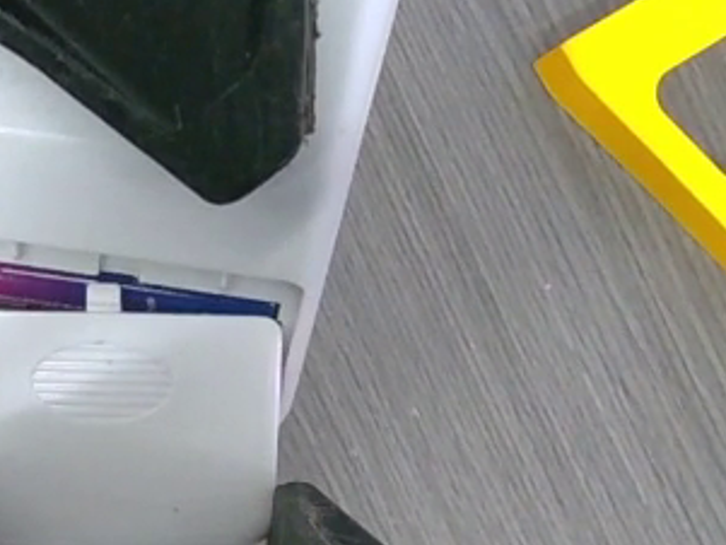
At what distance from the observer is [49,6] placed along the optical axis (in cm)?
10.0

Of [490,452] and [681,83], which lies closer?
[490,452]

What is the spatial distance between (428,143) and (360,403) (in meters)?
0.070

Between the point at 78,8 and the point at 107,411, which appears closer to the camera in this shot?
the point at 78,8

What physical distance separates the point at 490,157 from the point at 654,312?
0.198 feet

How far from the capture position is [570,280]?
0.968 ft

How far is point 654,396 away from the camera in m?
0.299

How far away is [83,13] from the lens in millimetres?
101

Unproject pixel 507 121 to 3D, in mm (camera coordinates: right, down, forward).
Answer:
(35, -39, 295)

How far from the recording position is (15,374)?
0.132 m

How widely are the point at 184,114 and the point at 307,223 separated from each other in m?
0.029

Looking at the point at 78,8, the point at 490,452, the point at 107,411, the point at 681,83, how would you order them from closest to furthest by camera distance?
1. the point at 78,8
2. the point at 107,411
3. the point at 490,452
4. the point at 681,83

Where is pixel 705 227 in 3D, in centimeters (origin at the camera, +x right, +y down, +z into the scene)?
(8.5, -1.0, 29.9)

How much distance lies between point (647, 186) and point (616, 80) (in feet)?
0.105

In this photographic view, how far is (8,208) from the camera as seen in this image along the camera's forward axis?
0.127m

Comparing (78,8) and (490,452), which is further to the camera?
(490,452)

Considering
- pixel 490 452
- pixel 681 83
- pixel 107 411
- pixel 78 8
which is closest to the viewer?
pixel 78 8

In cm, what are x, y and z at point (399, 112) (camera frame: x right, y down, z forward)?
(0.7, -4.1, 28.6)

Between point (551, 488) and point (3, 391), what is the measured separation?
0.612 feet

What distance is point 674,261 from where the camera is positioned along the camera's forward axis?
1.001 ft

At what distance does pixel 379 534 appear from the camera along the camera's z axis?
271 millimetres

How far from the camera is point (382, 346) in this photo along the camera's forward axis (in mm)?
277

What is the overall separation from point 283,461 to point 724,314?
0.417 ft
